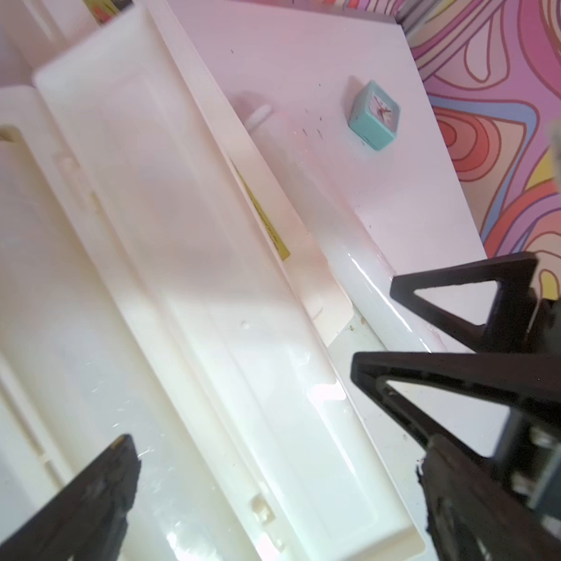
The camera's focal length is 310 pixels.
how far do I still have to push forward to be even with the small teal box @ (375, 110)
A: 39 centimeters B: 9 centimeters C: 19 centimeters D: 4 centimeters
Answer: A
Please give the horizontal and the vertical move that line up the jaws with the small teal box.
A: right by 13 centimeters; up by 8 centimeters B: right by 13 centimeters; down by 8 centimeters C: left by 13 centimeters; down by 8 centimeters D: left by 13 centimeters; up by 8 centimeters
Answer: A
